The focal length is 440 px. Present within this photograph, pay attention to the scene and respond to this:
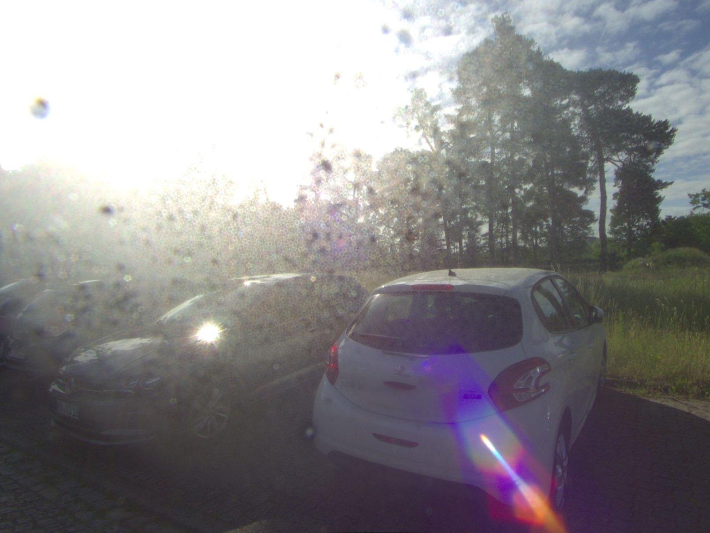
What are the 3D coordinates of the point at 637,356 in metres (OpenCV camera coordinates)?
(3.80, 1.17, 5.66)

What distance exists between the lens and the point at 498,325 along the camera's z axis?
2552 millimetres

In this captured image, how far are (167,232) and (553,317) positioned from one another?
68.1 feet

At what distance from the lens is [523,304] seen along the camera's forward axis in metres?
2.69

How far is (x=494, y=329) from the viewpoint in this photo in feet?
8.59

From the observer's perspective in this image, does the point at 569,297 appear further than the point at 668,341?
No

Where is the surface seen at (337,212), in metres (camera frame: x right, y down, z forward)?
(-2.51, -7.32, 61.40)

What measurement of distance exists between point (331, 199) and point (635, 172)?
122 ft

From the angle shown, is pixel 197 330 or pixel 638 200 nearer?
pixel 197 330

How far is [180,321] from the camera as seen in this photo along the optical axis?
16.3 feet

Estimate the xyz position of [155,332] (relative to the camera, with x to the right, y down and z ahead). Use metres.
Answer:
(-1.95, 0.61, 4.33)

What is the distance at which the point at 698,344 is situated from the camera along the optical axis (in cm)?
555

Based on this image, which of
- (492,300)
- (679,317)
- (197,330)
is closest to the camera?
(492,300)

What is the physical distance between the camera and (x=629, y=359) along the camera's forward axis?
560 centimetres

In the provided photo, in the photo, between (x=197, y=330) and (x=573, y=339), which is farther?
(x=197, y=330)

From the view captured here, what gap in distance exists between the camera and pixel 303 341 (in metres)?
4.78

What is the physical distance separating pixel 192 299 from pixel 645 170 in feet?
152

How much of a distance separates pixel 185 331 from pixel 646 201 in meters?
43.6

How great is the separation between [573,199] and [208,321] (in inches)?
1973

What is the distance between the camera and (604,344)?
4279 mm

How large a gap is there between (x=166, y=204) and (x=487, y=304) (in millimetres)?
18614

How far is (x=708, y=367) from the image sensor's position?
4.88m

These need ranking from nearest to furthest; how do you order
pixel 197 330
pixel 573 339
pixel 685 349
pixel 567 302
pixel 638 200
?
1. pixel 573 339
2. pixel 567 302
3. pixel 197 330
4. pixel 685 349
5. pixel 638 200
